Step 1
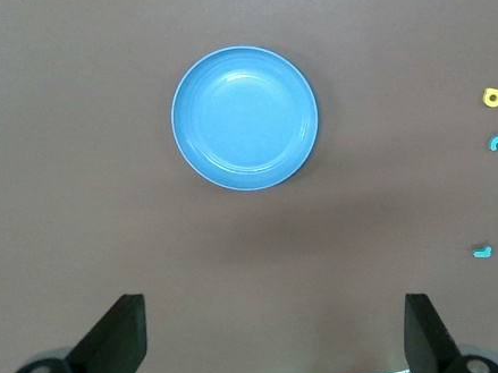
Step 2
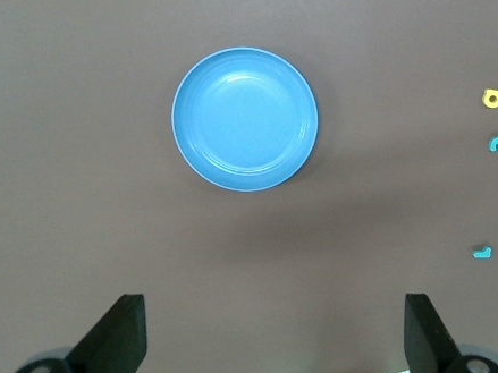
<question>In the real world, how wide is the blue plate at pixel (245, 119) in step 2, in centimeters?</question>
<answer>About 19.9 cm across.</answer>
